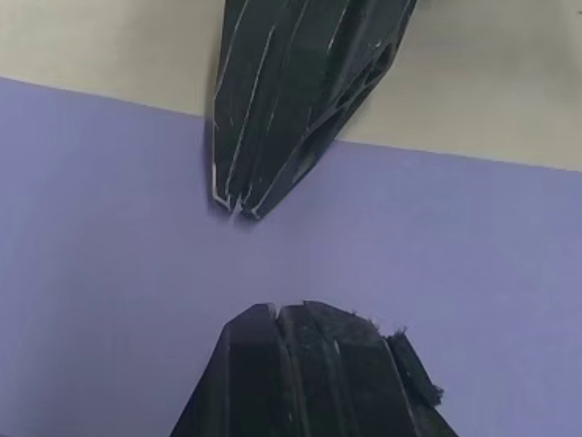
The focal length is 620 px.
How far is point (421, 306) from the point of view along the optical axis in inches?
3.97

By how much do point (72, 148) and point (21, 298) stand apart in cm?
3.4

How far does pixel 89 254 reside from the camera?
0.336 feet

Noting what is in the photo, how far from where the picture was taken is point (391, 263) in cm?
10.5

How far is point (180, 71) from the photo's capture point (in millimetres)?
137

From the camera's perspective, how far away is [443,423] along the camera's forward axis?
6.8 centimetres

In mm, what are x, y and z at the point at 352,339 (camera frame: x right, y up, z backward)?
(7, -14, -74)

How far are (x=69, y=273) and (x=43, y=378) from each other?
0.019 metres

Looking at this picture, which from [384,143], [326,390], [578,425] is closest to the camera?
[326,390]

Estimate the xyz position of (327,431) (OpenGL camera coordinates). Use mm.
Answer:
(4, -21, -60)

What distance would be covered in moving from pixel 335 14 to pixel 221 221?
3.9 cm

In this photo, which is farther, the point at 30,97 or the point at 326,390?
the point at 30,97

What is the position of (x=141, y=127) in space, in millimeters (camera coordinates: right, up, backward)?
(-30, 18, -121)

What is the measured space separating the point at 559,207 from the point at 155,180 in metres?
0.073

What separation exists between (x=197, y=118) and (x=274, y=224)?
30 millimetres

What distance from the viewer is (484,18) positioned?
0.155m

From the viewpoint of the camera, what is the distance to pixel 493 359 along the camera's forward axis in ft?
0.311

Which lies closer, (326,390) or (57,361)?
(326,390)

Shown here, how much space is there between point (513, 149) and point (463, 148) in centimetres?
1.0

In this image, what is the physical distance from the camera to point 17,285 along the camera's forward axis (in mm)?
97

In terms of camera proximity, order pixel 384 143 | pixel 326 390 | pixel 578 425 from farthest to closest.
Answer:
pixel 384 143 → pixel 578 425 → pixel 326 390

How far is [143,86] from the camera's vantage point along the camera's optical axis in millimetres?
133

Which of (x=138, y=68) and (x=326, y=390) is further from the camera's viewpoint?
(x=138, y=68)
